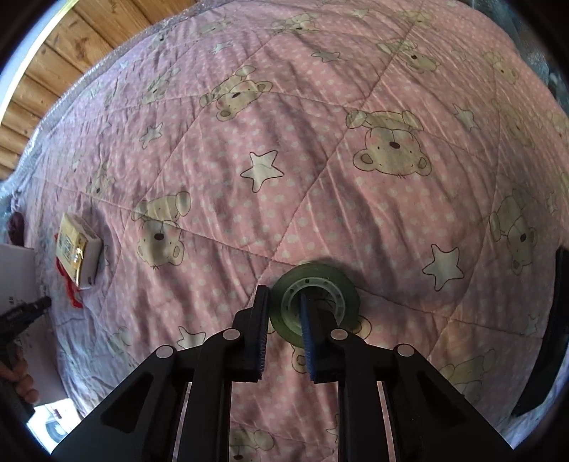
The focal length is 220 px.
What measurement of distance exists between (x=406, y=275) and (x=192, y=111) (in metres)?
0.205

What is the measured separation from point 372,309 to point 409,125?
0.124 metres

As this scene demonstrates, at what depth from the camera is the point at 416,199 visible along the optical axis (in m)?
0.113

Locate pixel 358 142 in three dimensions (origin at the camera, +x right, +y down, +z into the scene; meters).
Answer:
(0.049, -0.060, 0.125)

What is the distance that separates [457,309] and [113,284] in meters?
0.263

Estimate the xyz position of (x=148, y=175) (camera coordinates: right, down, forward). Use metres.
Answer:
(-0.113, -0.051, 0.157)

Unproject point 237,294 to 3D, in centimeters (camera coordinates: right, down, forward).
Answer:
(-2.7, 3.5, 12.6)

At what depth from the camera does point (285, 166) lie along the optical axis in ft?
0.435

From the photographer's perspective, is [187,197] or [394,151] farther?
[187,197]

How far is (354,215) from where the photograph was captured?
12.0 cm

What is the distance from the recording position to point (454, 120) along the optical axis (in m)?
0.112

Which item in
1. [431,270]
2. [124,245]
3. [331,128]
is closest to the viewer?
[431,270]

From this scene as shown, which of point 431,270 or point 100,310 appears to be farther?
point 100,310

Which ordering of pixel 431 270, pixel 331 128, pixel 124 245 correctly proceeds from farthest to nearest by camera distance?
pixel 124 245 → pixel 331 128 → pixel 431 270

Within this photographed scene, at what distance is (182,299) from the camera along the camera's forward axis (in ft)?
0.437

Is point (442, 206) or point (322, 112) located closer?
point (442, 206)

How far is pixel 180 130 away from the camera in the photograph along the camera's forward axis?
15.8cm

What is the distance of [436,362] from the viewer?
94 mm

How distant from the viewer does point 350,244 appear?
11.8 cm

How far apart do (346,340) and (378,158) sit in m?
0.106

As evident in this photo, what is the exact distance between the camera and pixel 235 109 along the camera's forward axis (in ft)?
0.488

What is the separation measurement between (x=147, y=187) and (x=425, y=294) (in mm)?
214

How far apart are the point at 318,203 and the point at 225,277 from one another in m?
0.072
